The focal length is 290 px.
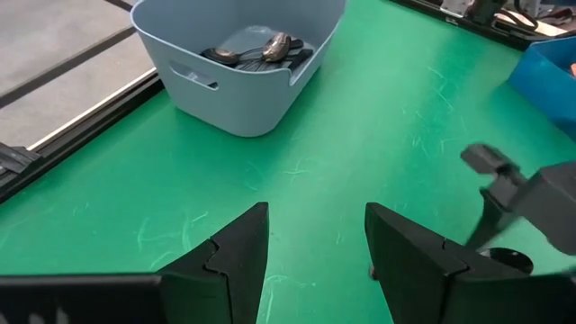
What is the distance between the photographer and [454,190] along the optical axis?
365 millimetres

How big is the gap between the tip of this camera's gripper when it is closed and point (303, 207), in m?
0.22

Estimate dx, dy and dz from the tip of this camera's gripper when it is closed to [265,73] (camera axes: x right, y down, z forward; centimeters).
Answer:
(-3.4, -10.4, 16.3)

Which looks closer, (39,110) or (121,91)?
(121,91)

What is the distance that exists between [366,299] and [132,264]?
8.70 inches

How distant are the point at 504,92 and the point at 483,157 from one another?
1.121 ft

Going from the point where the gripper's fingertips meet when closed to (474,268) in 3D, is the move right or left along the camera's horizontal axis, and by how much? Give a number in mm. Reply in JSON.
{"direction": "right", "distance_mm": 28}

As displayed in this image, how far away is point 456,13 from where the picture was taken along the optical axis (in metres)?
0.62

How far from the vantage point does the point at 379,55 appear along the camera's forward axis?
521mm

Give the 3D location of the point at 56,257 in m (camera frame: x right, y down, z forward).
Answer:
(-0.214, 0.085, 0.263)

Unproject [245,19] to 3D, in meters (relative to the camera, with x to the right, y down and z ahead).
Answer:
(-0.075, -0.239, 0.477)

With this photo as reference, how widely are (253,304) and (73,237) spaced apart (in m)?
0.28

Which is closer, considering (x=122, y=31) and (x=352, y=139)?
(x=352, y=139)

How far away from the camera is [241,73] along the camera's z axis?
26.9cm

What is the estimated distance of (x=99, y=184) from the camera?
1.013 ft

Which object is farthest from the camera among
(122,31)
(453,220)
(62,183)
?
(122,31)

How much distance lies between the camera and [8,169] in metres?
0.29

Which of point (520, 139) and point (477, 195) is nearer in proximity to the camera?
point (477, 195)

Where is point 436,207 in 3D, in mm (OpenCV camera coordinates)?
(173, 51, 347)

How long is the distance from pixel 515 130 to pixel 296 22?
0.38m

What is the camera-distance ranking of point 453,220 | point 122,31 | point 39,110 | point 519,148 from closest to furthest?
point 453,220
point 519,148
point 39,110
point 122,31

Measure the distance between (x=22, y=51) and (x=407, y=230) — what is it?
7.243ft

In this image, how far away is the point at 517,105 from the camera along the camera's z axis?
0.48 meters

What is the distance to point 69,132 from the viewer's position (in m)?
0.32

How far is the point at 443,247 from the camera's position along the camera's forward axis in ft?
0.23

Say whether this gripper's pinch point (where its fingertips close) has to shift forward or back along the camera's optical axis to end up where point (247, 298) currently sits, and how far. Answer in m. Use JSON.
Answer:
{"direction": "back", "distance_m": 0.035}
